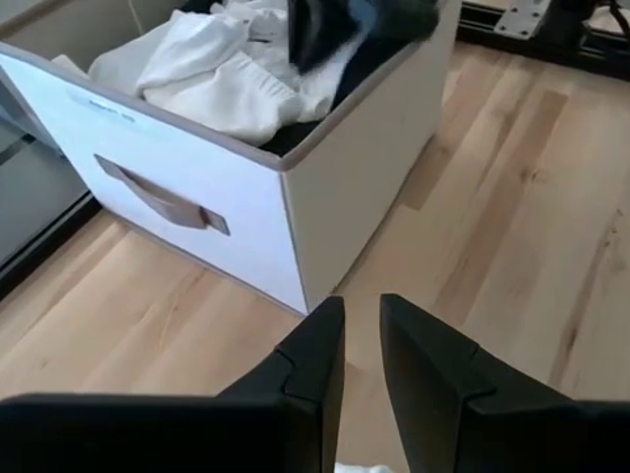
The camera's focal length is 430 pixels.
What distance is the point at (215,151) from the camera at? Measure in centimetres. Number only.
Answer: 24.9
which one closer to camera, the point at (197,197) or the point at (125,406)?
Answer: point at (125,406)
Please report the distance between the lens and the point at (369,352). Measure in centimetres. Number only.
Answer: 37.3
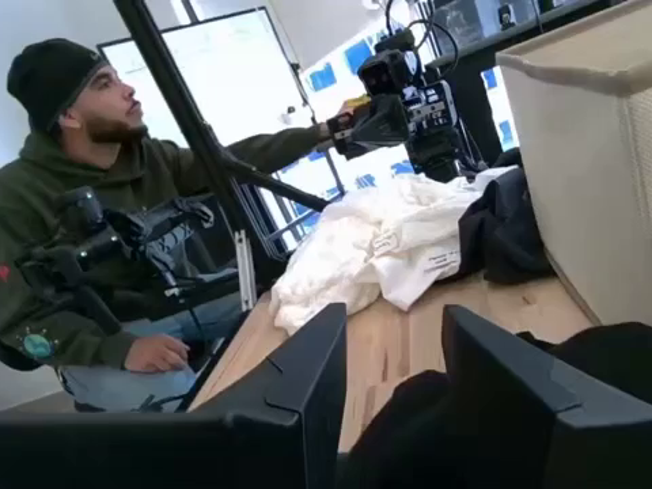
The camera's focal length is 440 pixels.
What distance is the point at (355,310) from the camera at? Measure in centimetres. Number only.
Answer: 54.9
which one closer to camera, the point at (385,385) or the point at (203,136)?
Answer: point at (385,385)
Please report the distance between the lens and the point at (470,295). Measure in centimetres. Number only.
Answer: 47.1
